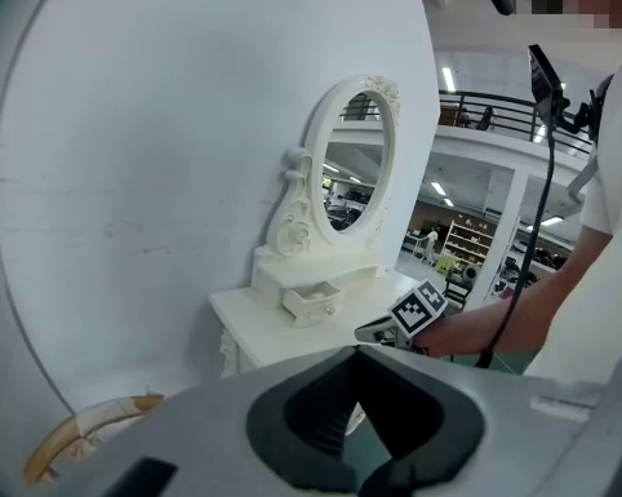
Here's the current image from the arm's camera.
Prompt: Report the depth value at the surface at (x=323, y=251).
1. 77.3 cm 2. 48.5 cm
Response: 1

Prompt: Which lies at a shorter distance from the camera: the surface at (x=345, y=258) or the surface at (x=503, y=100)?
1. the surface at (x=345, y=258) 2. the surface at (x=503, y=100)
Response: 1

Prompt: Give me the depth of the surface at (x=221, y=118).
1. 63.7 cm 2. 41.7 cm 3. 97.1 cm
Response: 2

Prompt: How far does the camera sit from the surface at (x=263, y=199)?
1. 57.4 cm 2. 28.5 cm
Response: 1

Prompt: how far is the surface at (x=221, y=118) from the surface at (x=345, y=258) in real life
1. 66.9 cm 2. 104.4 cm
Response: 1

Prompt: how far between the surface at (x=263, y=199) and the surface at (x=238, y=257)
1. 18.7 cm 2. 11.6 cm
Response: 1

